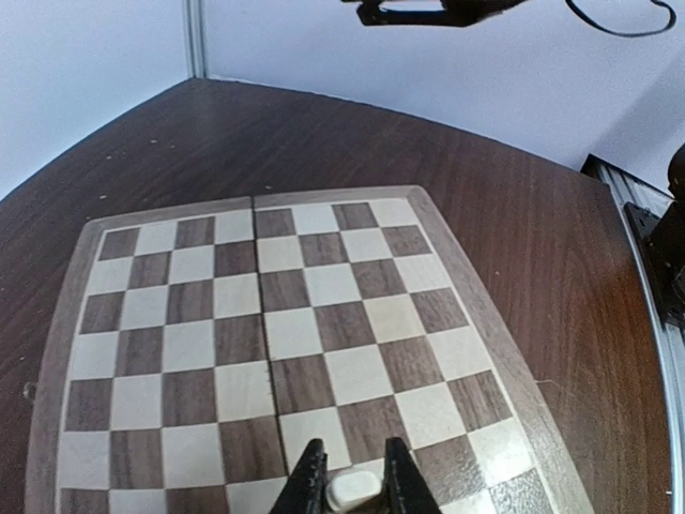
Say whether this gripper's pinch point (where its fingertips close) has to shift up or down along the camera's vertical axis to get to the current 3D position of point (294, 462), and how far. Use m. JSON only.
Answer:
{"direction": "down", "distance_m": 0.034}

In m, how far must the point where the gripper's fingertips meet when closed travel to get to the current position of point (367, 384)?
0.083

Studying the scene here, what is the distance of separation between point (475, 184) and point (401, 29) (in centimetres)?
27.4

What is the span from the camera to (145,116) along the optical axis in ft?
1.399

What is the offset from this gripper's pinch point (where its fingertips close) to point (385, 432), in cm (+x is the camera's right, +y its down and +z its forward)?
(1.5, 2.5, 6.6)

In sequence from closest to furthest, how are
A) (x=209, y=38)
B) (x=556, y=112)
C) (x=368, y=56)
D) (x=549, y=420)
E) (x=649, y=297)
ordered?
(x=549, y=420)
(x=649, y=297)
(x=556, y=112)
(x=368, y=56)
(x=209, y=38)

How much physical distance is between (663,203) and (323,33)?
59.5 centimetres

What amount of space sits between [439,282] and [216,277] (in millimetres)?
141

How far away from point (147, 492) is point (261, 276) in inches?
5.46

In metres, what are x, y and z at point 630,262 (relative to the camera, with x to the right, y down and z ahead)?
(0.298, -0.005, 0.307)

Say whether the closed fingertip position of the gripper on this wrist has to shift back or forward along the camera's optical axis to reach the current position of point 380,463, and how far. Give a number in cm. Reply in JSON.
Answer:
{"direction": "forward", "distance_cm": 5.5}

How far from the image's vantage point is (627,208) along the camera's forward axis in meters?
0.368

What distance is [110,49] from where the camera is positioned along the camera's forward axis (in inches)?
15.24

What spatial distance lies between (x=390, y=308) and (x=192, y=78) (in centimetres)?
57.6

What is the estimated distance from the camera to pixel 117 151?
357 millimetres

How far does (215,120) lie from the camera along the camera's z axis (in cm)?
41.7

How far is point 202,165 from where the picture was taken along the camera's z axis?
34.2 centimetres

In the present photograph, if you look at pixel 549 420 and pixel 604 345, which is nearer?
pixel 549 420

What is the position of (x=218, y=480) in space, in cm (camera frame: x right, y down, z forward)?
(-5.9, 9.5, 13.4)

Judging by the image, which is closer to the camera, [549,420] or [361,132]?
[549,420]

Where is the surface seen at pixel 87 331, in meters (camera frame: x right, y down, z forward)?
(-0.159, 0.038, 0.175)

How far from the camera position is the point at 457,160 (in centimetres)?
39.6

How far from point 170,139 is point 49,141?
0.197m

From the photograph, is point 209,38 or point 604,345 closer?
point 604,345

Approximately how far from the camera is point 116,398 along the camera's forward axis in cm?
15.2

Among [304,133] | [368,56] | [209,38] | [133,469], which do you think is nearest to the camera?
[133,469]

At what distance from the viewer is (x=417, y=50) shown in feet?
1.493
